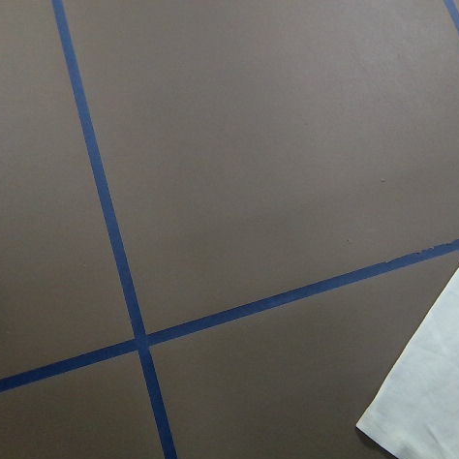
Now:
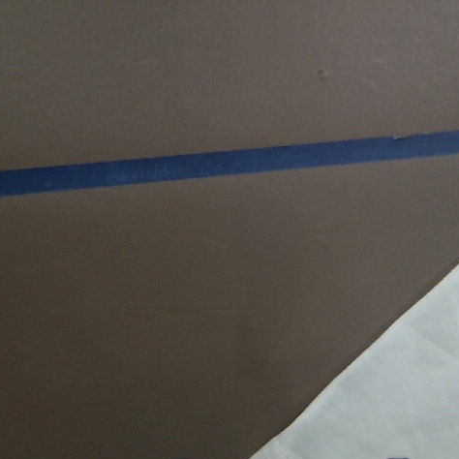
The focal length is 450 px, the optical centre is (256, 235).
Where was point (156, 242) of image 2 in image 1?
[295, 329]
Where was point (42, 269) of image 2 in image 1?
[249, 351]
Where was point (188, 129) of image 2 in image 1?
[298, 276]
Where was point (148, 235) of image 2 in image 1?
[292, 326]
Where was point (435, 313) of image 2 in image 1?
[423, 336]
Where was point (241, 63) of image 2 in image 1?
[314, 244]
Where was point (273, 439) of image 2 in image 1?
[367, 409]
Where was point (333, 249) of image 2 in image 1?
[372, 316]
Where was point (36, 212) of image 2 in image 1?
[242, 326]
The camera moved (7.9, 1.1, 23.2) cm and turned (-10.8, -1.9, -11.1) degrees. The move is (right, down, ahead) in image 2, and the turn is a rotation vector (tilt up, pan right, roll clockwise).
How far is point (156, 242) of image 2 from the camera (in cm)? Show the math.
In image 1: (295, 329)
Lens distortion: small
Corrected for the turn = (295, 329) rotated by (10.8, 1.9, 11.1) degrees = (299, 251)
Parallax in x = 299 - 156 = 143 px
Pixels from centre = 299 - 256 = 43 px
Depth = (focal length × move right - pixels from centre × move ahead) / parallax = (450 × 7.9 - 43 × 23.2) / 143 = (3555 - 997.6) / 143 = 2557.4 / 143 = 17.9 cm
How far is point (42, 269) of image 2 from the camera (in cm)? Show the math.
In image 1: (249, 351)
Lens distortion: small
Corrected for the turn = (249, 351) rotated by (10.8, 1.9, 11.1) degrees = (250, 262)
Parallax in x = 250 - 42 = 208 px
Pixels from centre = 250 - 256 = -6 px
Depth = (focal length × move right - pixels from centre × move ahead) / parallax = (450 × 7.9 - (-6) × 23.2) / 208 = (3555 - (-139.2)) / 208 = 3694.2 / 208 = 17.8 cm
